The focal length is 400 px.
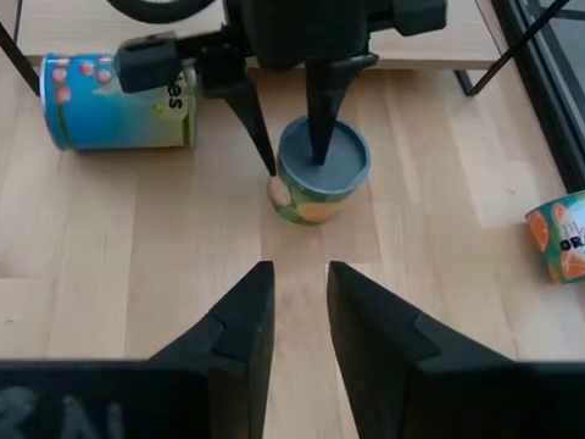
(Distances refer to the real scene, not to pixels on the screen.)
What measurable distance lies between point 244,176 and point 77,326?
16.1cm

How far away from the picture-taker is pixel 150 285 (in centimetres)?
26.9

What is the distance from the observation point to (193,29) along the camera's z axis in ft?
1.025

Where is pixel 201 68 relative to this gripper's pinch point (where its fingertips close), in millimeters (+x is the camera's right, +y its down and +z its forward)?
(-53, -100, 101)

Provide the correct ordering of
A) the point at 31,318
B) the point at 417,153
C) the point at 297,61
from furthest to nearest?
the point at 417,153 → the point at 31,318 → the point at 297,61

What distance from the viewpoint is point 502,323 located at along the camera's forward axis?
313mm

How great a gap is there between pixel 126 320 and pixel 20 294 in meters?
0.071

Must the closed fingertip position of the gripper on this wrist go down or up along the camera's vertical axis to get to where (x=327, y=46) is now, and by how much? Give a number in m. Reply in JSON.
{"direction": "up", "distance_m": 0.092}

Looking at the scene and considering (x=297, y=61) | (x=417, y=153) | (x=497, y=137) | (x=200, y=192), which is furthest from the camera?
(x=497, y=137)

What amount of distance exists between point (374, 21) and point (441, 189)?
0.596ft

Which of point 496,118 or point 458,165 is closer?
point 458,165

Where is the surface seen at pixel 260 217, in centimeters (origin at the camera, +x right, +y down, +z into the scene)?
(-2.5, -0.1, 30.7)

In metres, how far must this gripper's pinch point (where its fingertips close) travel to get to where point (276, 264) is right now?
0.187

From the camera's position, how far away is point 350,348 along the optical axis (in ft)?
0.290

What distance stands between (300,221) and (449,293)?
0.128 meters

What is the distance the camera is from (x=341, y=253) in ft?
1.014

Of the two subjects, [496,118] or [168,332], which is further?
[496,118]

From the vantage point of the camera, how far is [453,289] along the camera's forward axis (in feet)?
1.036

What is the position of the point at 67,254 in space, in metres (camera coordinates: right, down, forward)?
(-0.156, 0.024, 0.266)

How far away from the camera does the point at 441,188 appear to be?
0.354 meters

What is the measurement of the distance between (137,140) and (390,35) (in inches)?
9.32

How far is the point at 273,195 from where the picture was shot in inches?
11.77

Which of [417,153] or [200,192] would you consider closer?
[200,192]

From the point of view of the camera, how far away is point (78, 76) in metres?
0.249

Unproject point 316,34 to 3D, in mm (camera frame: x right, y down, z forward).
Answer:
(10, -76, 165)

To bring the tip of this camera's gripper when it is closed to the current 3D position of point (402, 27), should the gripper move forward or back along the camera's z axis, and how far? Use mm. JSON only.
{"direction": "forward", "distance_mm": 108}

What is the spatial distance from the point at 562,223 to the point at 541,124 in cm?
14.7
